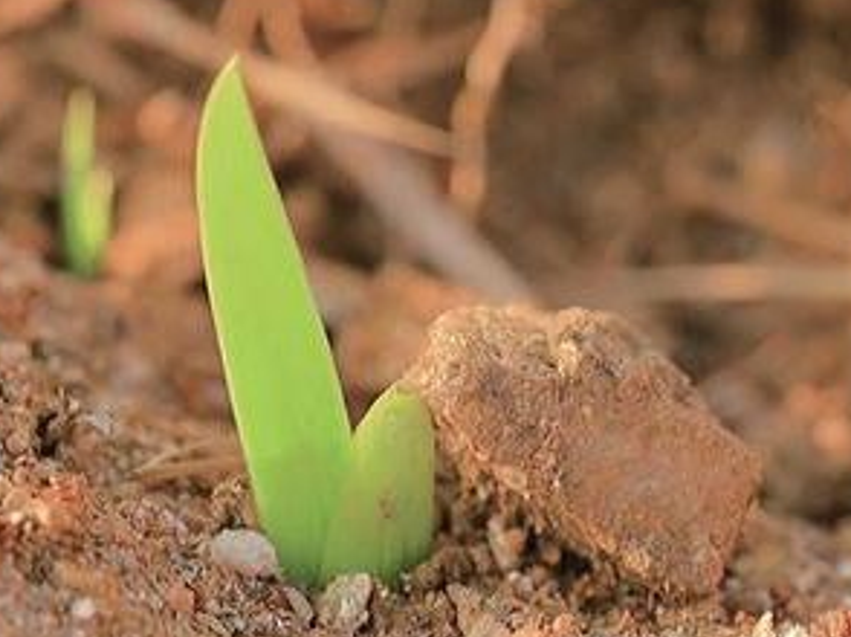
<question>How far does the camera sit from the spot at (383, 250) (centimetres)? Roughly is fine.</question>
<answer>about 39cm</answer>
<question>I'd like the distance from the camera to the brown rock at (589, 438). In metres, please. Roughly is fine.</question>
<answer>about 0.26m</answer>
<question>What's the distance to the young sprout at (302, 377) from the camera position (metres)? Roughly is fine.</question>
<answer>about 0.26m</answer>
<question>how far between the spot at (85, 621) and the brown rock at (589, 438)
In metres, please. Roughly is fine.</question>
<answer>about 0.05m</answer>
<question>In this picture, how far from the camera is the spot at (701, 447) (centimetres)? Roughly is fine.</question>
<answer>about 27cm</answer>
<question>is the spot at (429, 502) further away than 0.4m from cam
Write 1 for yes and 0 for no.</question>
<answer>0</answer>
